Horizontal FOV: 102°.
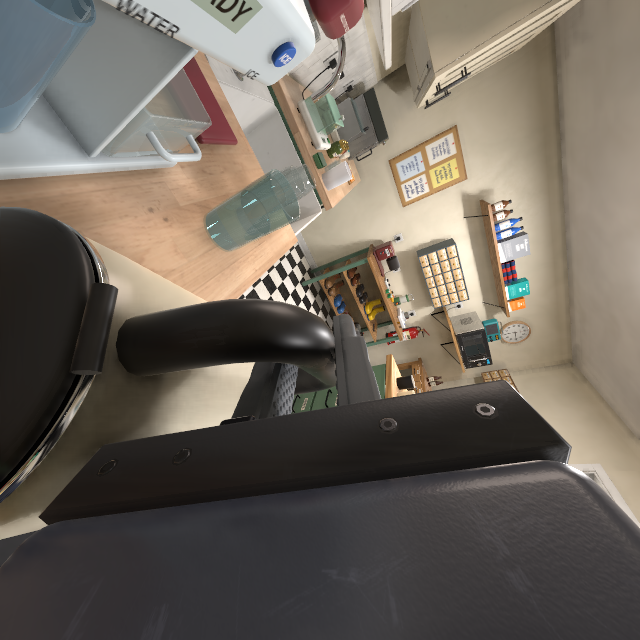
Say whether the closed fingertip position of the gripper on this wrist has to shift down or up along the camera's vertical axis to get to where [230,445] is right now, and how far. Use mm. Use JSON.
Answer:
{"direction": "down", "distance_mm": 22}

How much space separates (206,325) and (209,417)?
77 mm

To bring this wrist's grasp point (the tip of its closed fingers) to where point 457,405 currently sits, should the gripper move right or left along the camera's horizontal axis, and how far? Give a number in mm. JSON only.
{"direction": "right", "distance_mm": 33}

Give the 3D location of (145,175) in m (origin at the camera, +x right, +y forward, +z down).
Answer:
(-0.270, 0.401, -0.224)

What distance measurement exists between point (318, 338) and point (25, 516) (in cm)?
11.0

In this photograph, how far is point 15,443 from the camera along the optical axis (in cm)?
6.8

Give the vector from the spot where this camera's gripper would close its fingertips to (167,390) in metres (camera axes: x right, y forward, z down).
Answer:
(-0.062, -0.046, 0.021)

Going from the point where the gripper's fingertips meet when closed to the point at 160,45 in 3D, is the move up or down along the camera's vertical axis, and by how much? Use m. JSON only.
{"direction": "up", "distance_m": 0.255}

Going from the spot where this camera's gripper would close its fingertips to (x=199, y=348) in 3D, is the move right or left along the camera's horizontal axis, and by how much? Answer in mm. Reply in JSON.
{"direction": "left", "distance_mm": 37}

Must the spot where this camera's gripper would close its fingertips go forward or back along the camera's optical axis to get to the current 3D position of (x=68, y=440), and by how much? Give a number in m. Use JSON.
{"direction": "back", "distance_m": 0.076}

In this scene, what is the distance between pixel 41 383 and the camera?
72mm

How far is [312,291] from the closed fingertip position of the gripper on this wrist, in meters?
2.924

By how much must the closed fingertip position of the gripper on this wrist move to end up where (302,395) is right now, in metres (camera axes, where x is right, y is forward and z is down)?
(-0.120, 1.654, 0.519)

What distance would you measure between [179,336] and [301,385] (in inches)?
5.49

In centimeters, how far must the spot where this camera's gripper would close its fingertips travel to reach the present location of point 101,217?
35.2

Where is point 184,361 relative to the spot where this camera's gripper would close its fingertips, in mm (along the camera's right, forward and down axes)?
(-44, -67, 5)

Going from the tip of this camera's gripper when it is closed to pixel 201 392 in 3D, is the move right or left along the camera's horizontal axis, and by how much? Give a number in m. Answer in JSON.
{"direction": "left", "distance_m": 0.057}

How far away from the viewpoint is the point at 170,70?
241 mm

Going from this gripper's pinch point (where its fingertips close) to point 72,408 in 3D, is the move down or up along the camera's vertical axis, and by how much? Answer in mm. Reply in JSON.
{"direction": "down", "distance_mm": 18}

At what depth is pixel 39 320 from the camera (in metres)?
0.077
